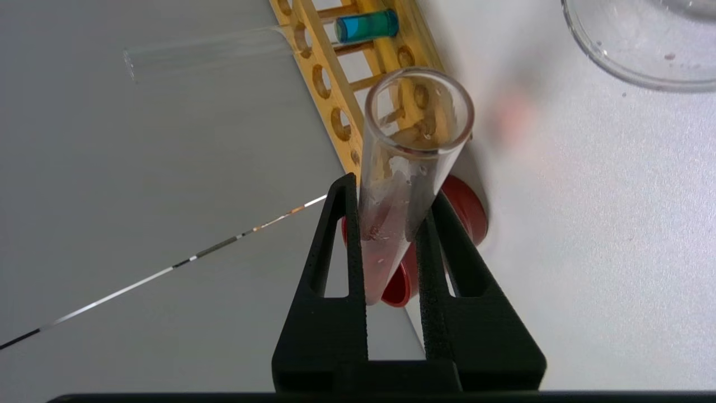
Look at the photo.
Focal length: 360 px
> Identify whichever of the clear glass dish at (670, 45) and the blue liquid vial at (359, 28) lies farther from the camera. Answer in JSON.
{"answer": "blue liquid vial"}
